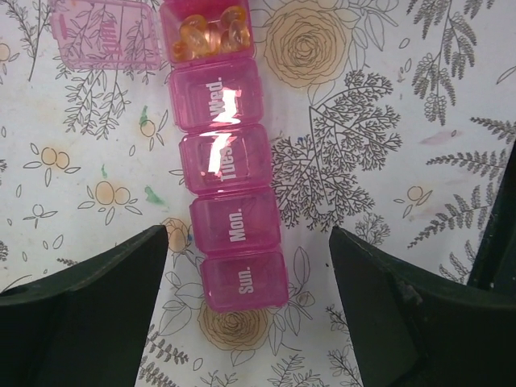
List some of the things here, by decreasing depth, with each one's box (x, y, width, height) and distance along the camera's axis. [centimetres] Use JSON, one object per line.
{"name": "orange softgel capsule", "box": [180, 15, 28, 16], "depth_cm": 14.1}
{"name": "orange softgel capsule", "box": [180, 25, 30, 31], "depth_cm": 14.0}
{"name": "orange softgel capsule", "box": [204, 23, 18, 32], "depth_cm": 14.0}
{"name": "orange softgel capsule", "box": [171, 41, 22, 20], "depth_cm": 13.9}
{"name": "orange softgel capsule", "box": [220, 6, 27, 22], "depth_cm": 13.7}
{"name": "orange softgel capsule", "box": [228, 20, 23, 30], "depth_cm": 13.6}
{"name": "pink plastic pill organizer", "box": [49, 0, 240, 312], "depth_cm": 13.6}

